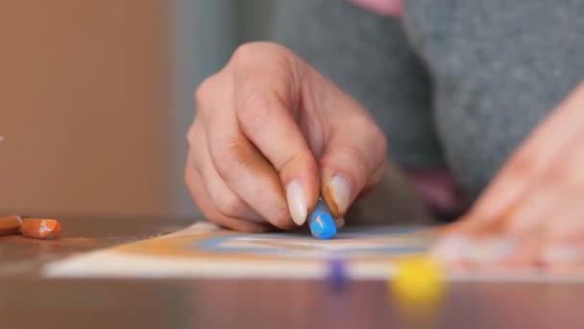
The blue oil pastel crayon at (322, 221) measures 1.1 cm across.
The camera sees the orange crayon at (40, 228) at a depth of 51.4 cm.
